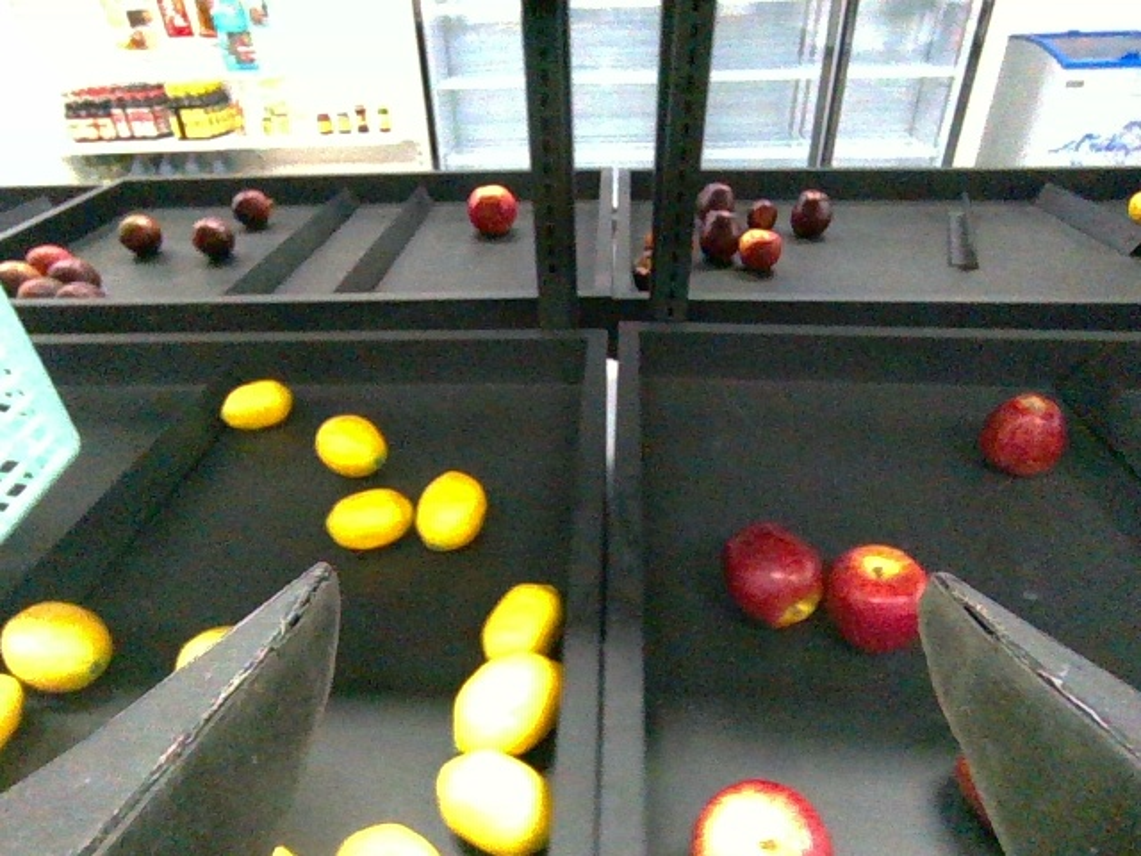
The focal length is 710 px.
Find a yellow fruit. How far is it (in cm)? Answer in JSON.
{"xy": [54, 642], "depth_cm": 55.5}
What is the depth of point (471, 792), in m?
0.448
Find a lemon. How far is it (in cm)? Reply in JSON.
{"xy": [350, 444], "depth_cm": 78.7}
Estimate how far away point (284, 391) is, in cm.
91.6
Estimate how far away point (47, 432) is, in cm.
63.7
